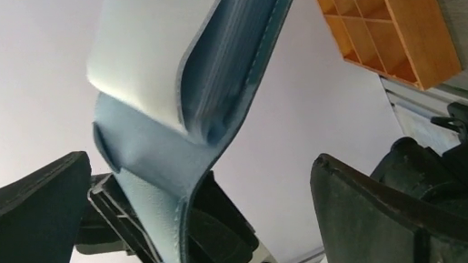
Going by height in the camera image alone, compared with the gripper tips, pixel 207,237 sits lower.
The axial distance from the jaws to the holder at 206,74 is 1 centimetre.
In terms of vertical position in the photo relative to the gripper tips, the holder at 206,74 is further up.
